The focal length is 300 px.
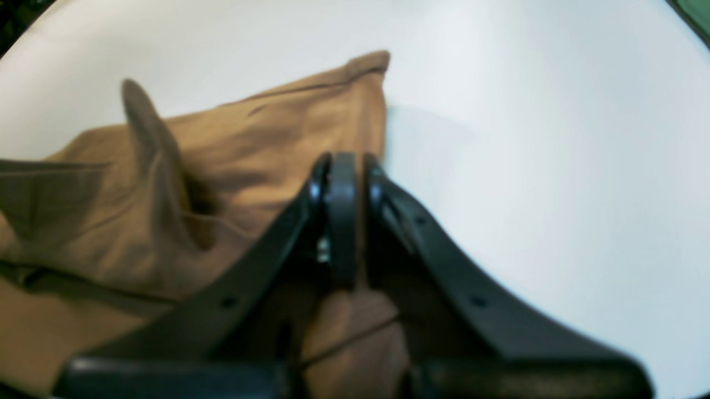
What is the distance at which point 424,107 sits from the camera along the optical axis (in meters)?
0.203

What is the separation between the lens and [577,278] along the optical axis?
0.420 ft

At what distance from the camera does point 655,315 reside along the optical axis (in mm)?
115

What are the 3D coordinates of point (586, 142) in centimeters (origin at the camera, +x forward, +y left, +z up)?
(16.0, -12.2, 3.1)

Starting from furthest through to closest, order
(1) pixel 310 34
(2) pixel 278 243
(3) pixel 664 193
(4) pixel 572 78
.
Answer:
(1) pixel 310 34 → (4) pixel 572 78 → (3) pixel 664 193 → (2) pixel 278 243

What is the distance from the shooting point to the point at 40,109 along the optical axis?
363 mm

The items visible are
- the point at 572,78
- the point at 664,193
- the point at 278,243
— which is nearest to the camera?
the point at 278,243

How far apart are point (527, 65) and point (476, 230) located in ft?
0.415

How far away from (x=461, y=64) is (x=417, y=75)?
0.031 meters

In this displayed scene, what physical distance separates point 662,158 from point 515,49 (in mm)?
113

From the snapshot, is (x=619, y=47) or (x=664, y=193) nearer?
(x=664, y=193)

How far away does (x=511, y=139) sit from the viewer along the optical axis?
0.565 feet

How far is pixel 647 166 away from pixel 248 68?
0.995ft

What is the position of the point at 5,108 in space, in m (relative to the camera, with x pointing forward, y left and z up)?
(0.396, 0.468, 0.122)

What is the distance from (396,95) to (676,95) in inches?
6.11

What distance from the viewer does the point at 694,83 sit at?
0.528 feet

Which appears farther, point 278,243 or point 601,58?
point 601,58

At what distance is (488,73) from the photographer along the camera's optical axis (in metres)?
0.204

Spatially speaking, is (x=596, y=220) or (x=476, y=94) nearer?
(x=596, y=220)

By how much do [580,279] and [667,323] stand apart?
3.0cm

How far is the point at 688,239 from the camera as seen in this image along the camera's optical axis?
125 mm

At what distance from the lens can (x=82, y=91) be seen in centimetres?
36.0

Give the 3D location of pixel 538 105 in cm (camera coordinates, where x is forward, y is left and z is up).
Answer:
(18.0, -10.9, 5.6)
